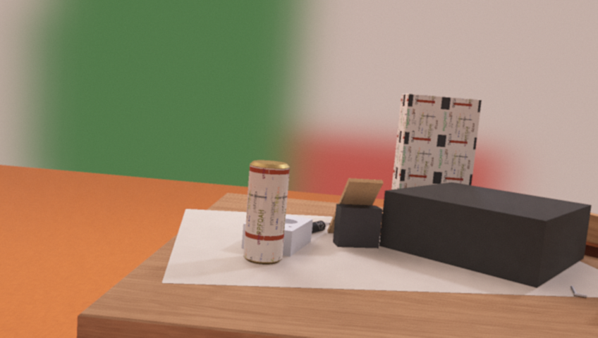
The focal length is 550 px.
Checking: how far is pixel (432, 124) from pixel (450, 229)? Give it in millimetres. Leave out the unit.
328
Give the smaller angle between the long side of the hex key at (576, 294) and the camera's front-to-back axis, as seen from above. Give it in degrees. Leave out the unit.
18
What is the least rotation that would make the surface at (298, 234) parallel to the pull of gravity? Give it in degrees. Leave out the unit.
0
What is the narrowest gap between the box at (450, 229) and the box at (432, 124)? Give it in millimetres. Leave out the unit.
35
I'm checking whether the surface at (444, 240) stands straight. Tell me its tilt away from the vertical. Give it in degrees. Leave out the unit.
0
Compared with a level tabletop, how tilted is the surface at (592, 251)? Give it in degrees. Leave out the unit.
90
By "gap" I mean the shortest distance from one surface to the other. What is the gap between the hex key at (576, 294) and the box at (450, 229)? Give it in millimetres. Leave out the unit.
30
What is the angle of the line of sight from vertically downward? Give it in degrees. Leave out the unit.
83
